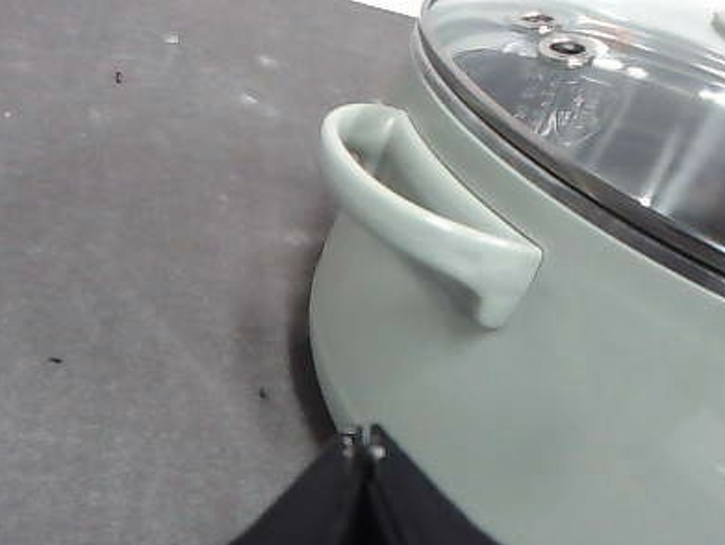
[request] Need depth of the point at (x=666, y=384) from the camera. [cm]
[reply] 19.3cm
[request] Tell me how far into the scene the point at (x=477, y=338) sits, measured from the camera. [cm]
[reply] 22.4cm
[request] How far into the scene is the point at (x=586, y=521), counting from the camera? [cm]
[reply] 21.4cm
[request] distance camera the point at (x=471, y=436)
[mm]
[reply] 232mm
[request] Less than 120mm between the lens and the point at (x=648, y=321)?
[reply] nope
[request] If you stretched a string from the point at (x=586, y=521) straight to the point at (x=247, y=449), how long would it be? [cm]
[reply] 12.0cm
